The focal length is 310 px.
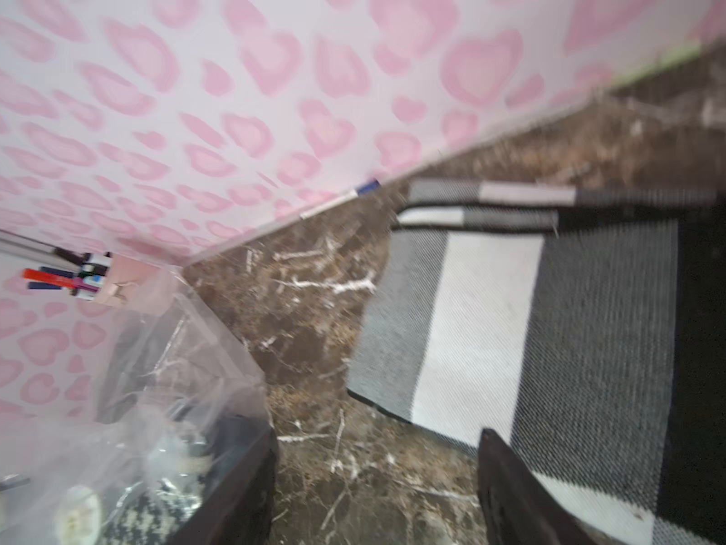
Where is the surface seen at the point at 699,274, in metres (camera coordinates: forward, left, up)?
(0.177, -0.205, -0.001)

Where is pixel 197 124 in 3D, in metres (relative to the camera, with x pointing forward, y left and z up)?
(0.373, 0.197, 0.164)

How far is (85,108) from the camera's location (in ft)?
1.202

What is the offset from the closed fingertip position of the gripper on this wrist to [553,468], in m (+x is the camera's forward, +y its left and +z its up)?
(0.096, -0.119, -0.067)

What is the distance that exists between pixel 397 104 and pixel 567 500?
345mm

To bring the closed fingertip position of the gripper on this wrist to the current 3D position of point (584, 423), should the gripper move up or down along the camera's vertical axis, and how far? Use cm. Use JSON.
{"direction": "down", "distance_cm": 4.0}

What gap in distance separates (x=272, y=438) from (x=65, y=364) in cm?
89.5

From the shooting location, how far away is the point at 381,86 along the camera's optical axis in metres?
0.311

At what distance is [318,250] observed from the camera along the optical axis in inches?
16.78

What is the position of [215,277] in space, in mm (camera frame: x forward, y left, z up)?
(569, 268, -9)

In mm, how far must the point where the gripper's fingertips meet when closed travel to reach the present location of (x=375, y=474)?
225

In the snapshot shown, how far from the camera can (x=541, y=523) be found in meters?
0.059

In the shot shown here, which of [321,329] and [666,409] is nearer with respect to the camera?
[666,409]

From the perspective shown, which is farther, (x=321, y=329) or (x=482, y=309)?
(x=321, y=329)

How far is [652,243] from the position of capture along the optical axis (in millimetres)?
195

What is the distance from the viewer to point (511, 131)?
0.312 metres

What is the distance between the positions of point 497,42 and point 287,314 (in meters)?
0.364

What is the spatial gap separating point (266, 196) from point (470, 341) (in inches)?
14.86

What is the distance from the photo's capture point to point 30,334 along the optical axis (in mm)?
672

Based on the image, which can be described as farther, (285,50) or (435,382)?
(285,50)

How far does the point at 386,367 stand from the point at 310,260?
20.3 cm

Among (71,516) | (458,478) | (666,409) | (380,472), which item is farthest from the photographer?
(71,516)

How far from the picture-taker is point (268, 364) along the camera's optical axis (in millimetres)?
413

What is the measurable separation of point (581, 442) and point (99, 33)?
1.637 ft

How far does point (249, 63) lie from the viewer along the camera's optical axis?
30.3cm

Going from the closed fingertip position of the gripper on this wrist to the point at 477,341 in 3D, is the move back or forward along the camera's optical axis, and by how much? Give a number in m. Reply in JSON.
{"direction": "forward", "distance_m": 0.147}

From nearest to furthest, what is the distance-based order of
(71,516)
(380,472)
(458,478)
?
(458,478), (380,472), (71,516)
